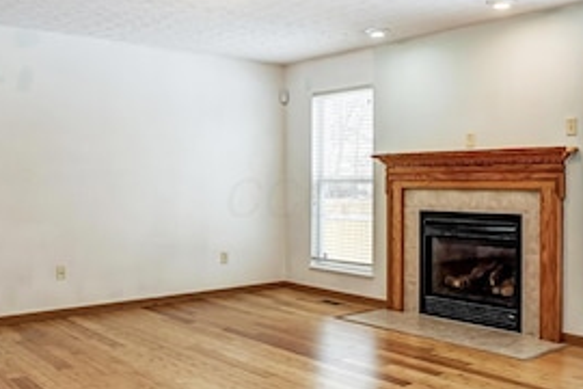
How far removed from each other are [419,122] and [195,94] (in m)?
2.34

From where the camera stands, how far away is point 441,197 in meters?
5.40

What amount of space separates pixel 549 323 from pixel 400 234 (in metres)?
1.60

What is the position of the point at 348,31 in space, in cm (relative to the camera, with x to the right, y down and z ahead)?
(51, -140, 547)

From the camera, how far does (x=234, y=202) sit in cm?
688

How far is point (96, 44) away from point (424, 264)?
3.54 metres

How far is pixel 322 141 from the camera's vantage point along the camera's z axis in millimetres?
6753

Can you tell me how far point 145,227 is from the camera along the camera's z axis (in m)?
6.30

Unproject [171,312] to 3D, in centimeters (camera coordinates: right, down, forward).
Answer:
(-105, 106, 596)

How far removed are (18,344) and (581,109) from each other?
14.5 feet

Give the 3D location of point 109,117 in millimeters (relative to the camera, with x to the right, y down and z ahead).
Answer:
(-1626, -699, 6081)

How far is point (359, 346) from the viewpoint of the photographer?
452 cm

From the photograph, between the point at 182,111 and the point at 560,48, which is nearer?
the point at 560,48

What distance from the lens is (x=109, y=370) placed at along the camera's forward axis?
4.13m

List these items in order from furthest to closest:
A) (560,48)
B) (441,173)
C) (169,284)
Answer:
(169,284)
(441,173)
(560,48)

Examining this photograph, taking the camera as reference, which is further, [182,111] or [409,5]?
[182,111]

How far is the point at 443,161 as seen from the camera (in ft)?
17.4

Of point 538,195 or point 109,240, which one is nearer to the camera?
point 538,195

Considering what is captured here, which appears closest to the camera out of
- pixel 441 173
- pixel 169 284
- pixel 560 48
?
pixel 560 48

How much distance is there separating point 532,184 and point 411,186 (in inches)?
48.1

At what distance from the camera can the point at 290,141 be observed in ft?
23.4

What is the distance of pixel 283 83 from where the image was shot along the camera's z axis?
7.17 m

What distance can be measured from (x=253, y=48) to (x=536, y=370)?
4.00 metres
